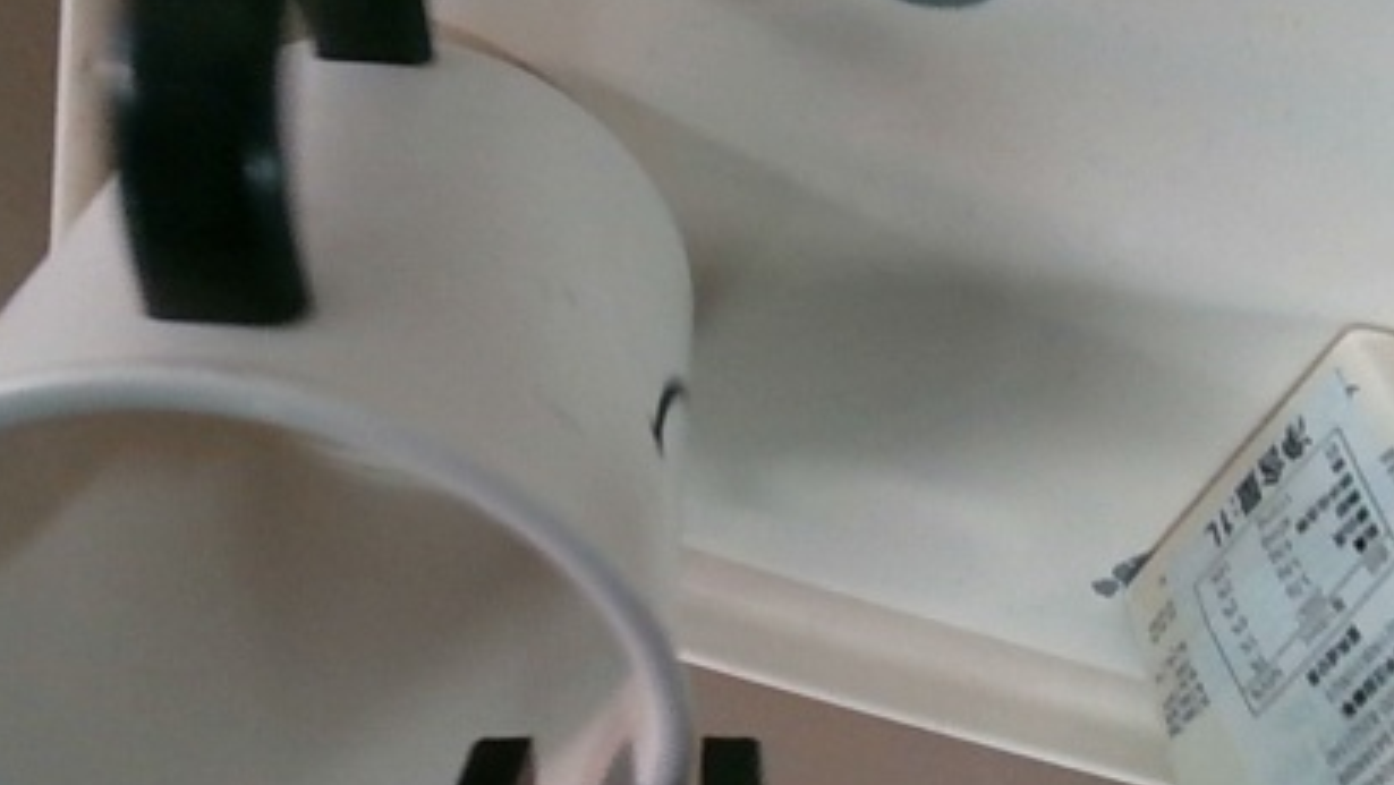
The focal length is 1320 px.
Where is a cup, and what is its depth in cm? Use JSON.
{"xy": [287, 501], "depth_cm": 21.2}
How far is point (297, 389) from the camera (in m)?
0.121
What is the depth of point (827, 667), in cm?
25.8
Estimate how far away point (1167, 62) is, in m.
0.184
